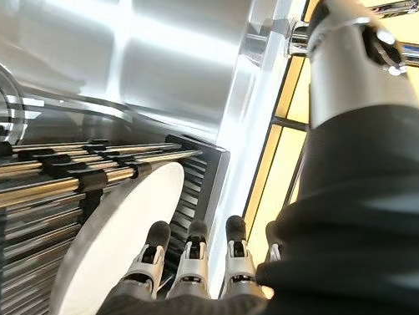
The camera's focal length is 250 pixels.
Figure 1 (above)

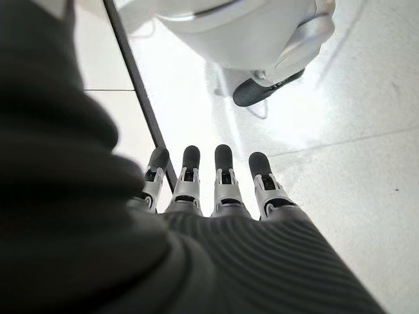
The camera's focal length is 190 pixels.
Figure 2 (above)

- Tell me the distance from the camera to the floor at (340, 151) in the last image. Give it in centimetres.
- Around 50.7 cm.
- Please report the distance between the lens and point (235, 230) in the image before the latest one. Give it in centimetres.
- 13.2 cm.
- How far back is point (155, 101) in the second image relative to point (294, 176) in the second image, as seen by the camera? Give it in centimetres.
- Point (155, 101) in the second image is farther by 9.1 cm.
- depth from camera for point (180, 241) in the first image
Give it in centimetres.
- Maybe 32.9 cm.
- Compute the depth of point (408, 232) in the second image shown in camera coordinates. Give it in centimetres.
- Looks like 48.5 cm.
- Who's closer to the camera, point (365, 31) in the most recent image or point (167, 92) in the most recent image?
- The nearer one is point (365, 31) in the most recent image.
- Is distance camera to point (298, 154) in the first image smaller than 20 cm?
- no
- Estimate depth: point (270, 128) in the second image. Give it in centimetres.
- Somewhere near 56.3 cm.
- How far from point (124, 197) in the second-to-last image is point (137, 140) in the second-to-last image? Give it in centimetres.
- That's roughly 17.3 cm.
